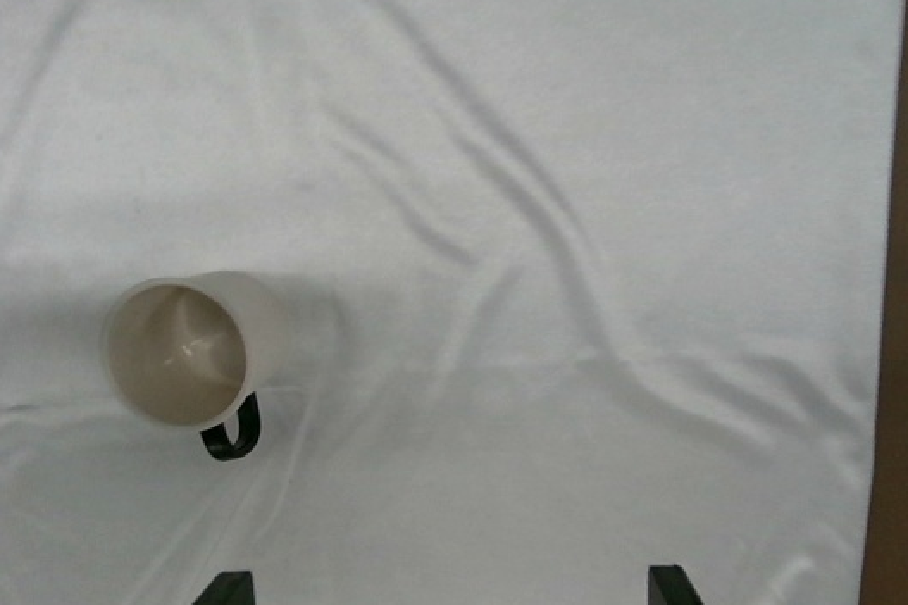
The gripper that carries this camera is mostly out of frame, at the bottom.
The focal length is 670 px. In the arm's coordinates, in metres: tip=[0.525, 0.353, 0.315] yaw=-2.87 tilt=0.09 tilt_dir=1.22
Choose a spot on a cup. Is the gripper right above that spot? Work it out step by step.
Cup: at (190, 345)
Where the gripper would land: (501, 335)
Offset right in the picture ≈ -0.226 m
Offset up in the picture ≈ -0.006 m
Picture right, in the arm's axes = (cos(yaw), sin(yaw)) = (cos(-2.87), sin(-2.87)) = (-0.963, -0.268)
Picture up, in the arm's axes = (-sin(yaw), cos(yaw)) = (0.268, -0.963)
Move = offset right · picture right + offset up · picture up = -0.226 · (-0.963, -0.268) + (-0.006) · (0.268, -0.963) = (0.216, 0.066) m
Target = tip + move = (0.525, 0.353) + (0.216, 0.066) = (0.741, 0.419) m
Distance to move = √(0.216² + 0.066²) = 0.226 m
Lined up (within 0.02 m)? 0.226 ≥ 0.02, so no
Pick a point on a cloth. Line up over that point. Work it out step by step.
Cloth: at (550, 173)
Where the gripper would land: (501, 335)
Offset right in the picture ≈ 0.034 m
Offset up in the picture ≈ 0.112 m
Picture right, in the arm's axes = (cos(yaw), sin(yaw)) = (cos(-2.87), sin(-2.87)) = (-0.963, -0.268)
Picture up, in the arm's axes = (-sin(yaw), cos(yaw)) = (0.268, -0.963)
Move = offset right · picture right + offset up · picture up = 0.034 · (-0.963, -0.268) + 0.112 · (0.268, -0.963) = (-0.003, -0.117) m
Target = tip + move = (0.525, 0.353) + (-0.003, -0.117) = (0.522, 0.236) m
Distance to move = √((-0.003)² + (-0.117)²) = 0.117 m
Lined up before moving (within 0.02 m)? 0.117 ≥ 0.02, so no
